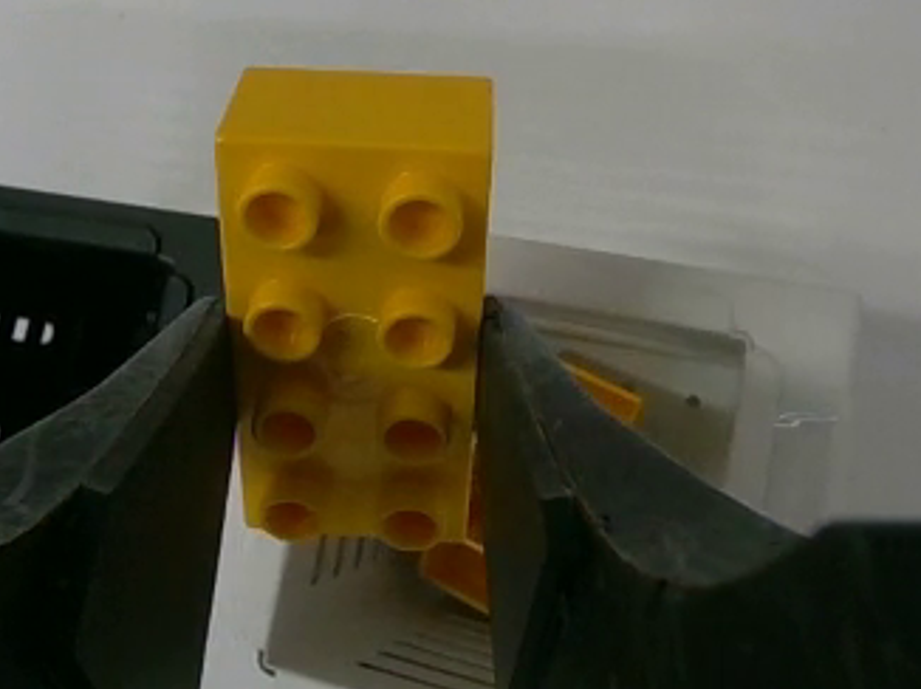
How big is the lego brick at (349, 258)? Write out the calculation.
Physical span ≈ 6.2 cm
Opposite edges: (339, 535), (357, 75)
Apparent span = √((357 - 339)² + (535 - 75)²) = 460 px
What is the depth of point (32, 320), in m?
0.307
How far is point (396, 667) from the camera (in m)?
0.213
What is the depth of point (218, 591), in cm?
20.6
